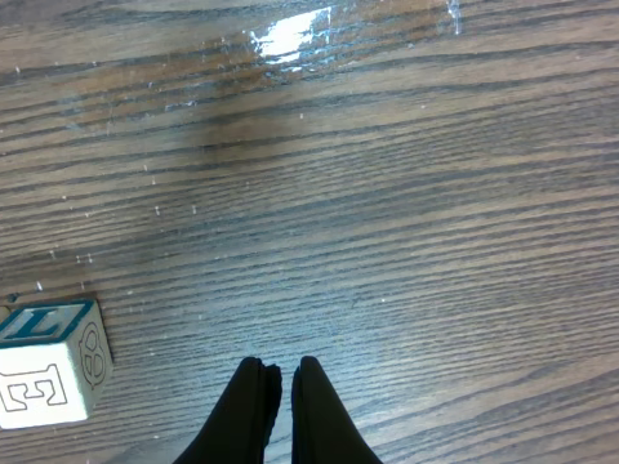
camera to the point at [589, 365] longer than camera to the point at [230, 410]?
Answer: Yes.
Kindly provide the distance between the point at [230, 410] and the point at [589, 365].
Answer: It's about 7.2 inches.
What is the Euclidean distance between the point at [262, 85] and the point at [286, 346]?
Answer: Best guess: 3.9 inches.
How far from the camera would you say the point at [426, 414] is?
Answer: 7.4 inches, roughly.
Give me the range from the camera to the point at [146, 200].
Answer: That's 5.6 inches.
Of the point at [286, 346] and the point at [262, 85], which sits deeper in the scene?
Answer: the point at [286, 346]
